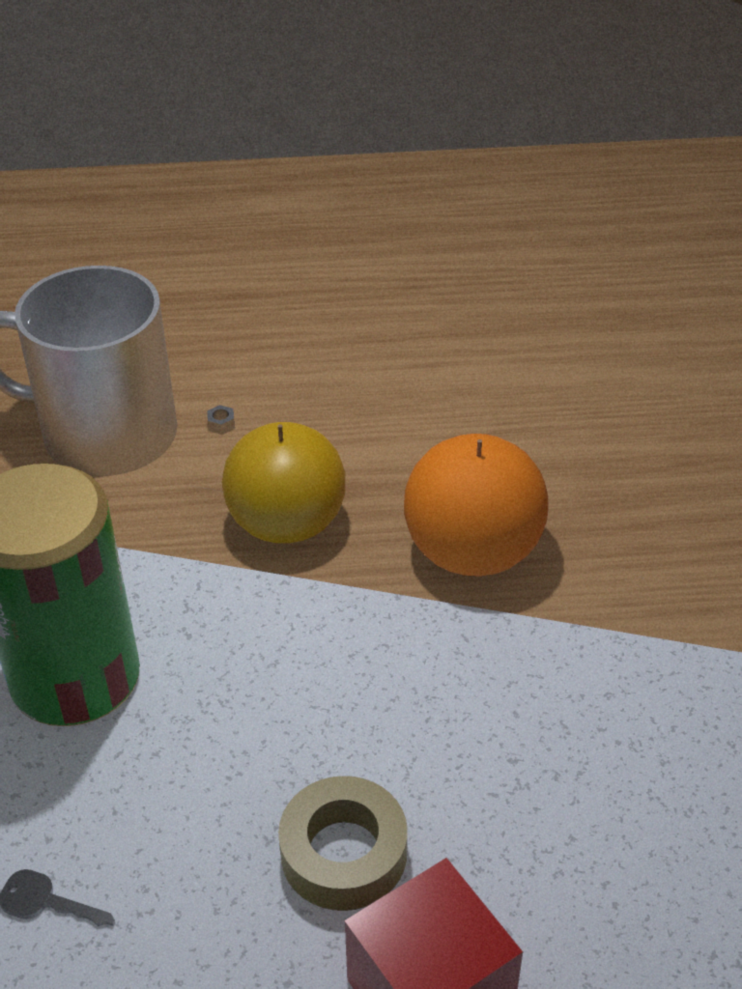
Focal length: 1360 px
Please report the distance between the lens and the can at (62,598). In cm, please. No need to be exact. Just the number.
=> 60
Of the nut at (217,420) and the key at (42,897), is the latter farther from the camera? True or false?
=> False
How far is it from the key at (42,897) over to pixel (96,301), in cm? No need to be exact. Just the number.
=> 36
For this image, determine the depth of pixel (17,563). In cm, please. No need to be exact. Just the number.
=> 58
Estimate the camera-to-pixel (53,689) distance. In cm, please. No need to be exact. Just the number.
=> 64
